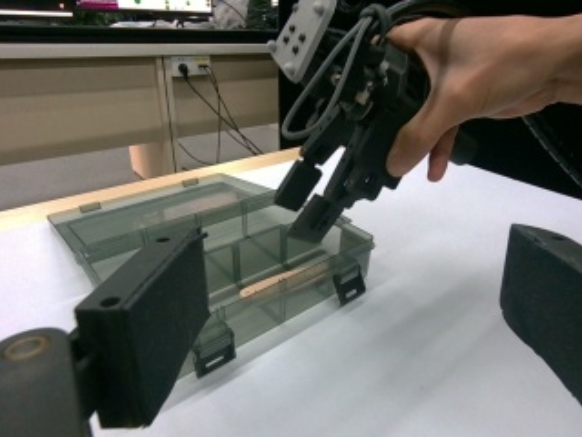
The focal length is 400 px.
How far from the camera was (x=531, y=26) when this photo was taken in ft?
0.679

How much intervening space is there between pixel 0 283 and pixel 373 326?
0.936 feet

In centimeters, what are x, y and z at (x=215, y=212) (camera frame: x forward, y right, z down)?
(39.4, -7.3, -0.6)

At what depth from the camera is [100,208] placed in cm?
42.1

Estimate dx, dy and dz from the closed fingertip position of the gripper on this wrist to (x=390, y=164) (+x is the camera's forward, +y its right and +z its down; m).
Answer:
(0.122, 0.041, -0.040)

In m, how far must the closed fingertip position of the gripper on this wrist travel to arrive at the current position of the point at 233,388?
0.172

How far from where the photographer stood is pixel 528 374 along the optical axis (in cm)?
27.5

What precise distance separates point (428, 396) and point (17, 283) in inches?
12.30

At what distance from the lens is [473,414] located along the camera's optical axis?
0.793ft

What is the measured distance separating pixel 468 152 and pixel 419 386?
171 mm

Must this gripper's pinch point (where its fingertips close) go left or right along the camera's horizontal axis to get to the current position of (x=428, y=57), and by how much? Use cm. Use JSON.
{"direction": "right", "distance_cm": 6.0}

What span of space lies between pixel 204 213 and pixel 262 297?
13.4 centimetres

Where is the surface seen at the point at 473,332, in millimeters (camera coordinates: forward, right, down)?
(310, 149, 93)

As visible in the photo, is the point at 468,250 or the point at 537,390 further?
the point at 468,250

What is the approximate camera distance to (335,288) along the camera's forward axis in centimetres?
32.9

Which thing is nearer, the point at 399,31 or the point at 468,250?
the point at 399,31

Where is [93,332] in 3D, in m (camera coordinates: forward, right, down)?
(0.067, -0.032, 0.019)

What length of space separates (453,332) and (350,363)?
0.098 m

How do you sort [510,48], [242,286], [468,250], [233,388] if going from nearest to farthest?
[510,48]
[233,388]
[242,286]
[468,250]

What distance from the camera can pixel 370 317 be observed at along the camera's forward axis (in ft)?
1.034

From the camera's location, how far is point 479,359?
0.283m

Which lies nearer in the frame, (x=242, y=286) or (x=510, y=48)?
(x=510, y=48)

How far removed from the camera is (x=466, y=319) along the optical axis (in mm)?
325

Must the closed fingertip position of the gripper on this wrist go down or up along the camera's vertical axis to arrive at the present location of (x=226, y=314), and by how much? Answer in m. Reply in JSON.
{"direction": "down", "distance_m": 0.057}

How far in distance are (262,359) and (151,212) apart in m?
0.227

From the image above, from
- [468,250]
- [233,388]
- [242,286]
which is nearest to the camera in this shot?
[233,388]

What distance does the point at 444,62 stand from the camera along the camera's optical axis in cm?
21.4
